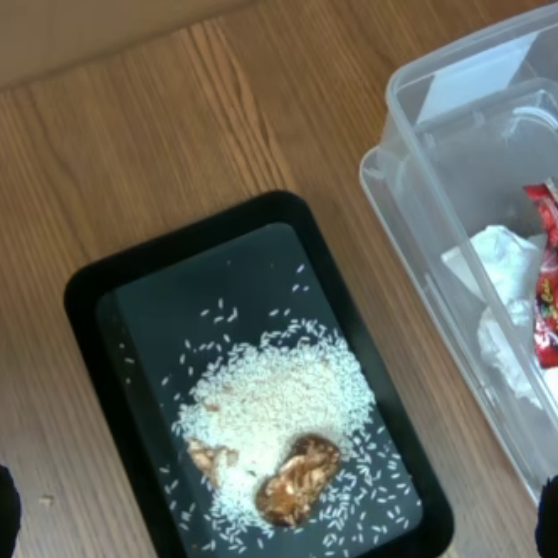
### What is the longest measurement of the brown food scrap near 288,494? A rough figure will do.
The actual length of the brown food scrap near 288,494 is close to 3 inches.

